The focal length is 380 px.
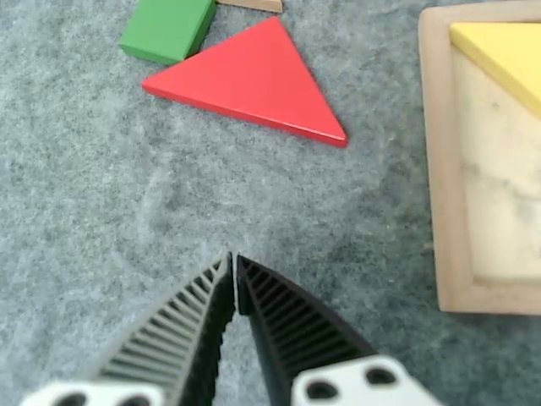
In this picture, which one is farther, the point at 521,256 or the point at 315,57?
the point at 315,57

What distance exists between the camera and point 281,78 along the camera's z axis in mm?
159

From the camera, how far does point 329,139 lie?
0.150 m

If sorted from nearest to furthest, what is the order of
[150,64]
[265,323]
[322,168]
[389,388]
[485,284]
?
[389,388] → [265,323] → [485,284] → [322,168] → [150,64]

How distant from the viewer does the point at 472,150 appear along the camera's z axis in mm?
142

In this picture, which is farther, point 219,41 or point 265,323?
point 219,41

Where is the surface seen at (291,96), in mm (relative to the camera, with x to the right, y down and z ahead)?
(9, -44, 156)

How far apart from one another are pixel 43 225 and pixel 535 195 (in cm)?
19.4

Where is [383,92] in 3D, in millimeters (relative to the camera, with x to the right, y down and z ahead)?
(46, -45, 154)

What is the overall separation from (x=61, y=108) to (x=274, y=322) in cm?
14.3

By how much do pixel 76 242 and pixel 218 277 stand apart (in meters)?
0.082

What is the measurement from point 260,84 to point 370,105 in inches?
1.81

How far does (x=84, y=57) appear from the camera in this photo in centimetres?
17.7

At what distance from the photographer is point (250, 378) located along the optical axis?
0.457 ft

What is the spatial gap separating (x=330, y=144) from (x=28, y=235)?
133 millimetres

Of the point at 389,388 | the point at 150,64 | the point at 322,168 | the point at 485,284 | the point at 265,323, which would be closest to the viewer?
the point at 389,388

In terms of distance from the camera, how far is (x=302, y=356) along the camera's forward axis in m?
0.083

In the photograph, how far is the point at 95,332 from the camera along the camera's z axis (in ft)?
0.495

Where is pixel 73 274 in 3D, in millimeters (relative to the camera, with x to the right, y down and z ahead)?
(-80, 28, 157)

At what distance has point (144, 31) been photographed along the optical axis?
0.169 m

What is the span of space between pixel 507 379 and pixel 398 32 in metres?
0.136

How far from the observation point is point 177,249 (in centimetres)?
15.3

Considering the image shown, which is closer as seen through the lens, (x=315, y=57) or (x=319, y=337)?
(x=319, y=337)
